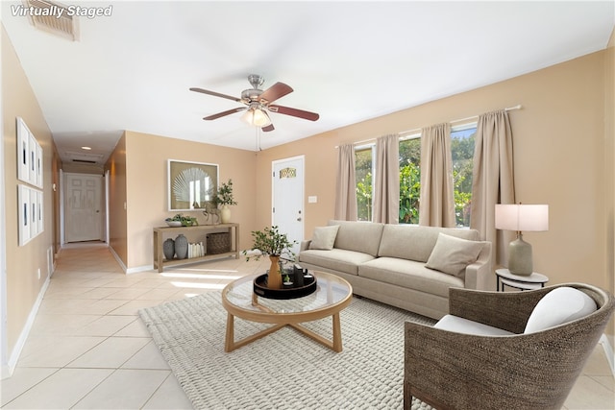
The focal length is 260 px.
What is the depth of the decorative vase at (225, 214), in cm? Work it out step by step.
Opposite edges: (225, 204), (225, 223)
Real span ~ 37.2 cm
Apparent span = 223 - 204 = 19 px
Distance from the camera = focal length * real span / apparent span = 260 * 37.2 / 19 = 509.1 cm
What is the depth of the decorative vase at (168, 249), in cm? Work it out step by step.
Opposite edges: (168, 238), (169, 260)
Real span ~ 40.3 cm
Apparent span = sqrt((169 - 168)**2 + (260 - 238)**2) = 22 px
Distance from the camera = focal length * real span / apparent span = 260 * 40.3 / 22 = 476.3 cm
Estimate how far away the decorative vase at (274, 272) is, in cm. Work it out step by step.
Opposite edges: (274, 255), (274, 289)
Real span ~ 29.0 cm
Apparent span = 289 - 255 = 34 px
Distance from the camera = focal length * real span / apparent span = 260 * 29.0 / 34 = 221.8 cm
